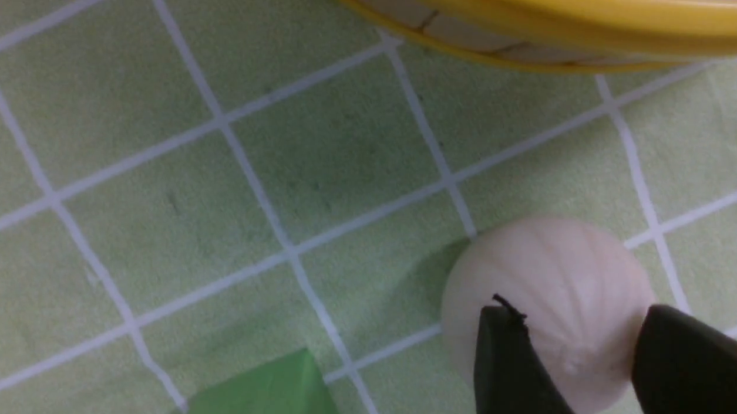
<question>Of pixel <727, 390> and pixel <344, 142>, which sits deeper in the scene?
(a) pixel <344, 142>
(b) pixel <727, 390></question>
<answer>a</answer>
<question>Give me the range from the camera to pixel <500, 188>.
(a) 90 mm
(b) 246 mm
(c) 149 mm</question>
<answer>c</answer>
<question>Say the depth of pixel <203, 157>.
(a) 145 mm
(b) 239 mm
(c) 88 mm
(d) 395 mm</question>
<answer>a</answer>
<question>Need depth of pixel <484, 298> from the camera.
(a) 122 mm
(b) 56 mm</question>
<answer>a</answer>
